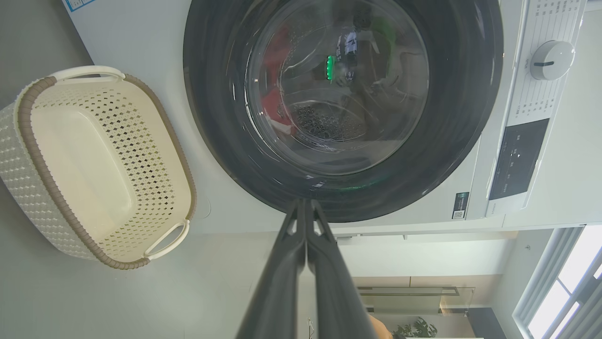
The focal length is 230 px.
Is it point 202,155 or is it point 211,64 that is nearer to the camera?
point 211,64

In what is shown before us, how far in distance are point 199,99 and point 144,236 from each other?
0.888 ft

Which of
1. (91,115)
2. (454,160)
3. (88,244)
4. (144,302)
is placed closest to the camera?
(88,244)

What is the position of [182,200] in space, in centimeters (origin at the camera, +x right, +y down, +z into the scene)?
(-23.5, 4.0, 46.1)

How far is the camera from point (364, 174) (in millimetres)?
430

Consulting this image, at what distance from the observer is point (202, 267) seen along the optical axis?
0.76m

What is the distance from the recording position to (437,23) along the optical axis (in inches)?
10.97

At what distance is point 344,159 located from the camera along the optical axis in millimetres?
445

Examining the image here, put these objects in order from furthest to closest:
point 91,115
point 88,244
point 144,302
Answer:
point 144,302
point 91,115
point 88,244

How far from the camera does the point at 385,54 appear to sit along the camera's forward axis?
35.7 cm

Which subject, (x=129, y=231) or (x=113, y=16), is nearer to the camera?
(x=113, y=16)

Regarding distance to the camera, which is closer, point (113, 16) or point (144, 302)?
point (113, 16)

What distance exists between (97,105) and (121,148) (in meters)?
0.08

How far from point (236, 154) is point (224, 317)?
27.82 inches

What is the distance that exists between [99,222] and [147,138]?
198mm

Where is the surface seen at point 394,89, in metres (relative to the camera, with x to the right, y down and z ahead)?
(0.152, -0.147, 0.372)

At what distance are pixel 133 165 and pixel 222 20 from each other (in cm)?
31.1

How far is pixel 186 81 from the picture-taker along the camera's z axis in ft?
1.13

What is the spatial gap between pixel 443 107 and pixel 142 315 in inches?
28.23

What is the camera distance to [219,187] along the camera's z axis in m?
0.48

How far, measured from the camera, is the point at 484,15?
24.5 cm

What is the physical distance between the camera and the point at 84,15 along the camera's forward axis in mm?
331

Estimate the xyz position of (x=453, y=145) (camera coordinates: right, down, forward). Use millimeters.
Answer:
(220, -51, 327)
